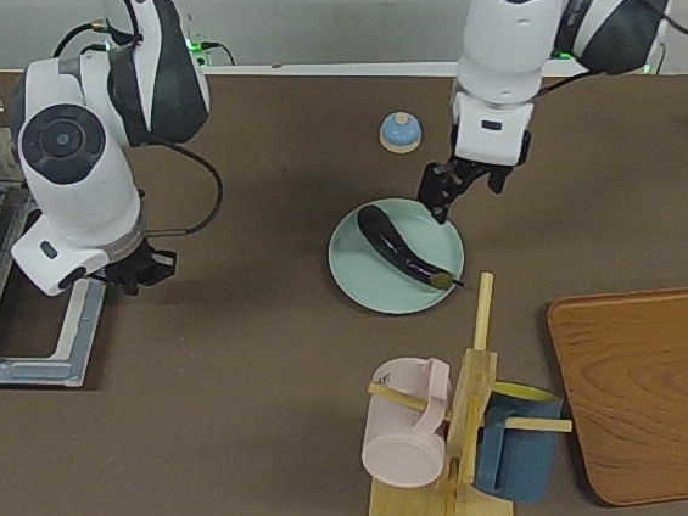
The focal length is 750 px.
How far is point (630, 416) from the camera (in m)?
0.904
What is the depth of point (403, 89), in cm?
122.8
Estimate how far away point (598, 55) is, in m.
0.744
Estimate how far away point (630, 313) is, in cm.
98.7
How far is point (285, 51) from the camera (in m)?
2.003
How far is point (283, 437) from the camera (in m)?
0.890
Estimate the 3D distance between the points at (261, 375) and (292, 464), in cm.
12.1
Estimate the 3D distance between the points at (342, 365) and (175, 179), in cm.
39.0
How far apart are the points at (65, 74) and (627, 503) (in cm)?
74.5
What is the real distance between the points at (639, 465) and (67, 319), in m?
0.718
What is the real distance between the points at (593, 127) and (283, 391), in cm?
64.0
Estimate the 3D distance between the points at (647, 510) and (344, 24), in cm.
143.1
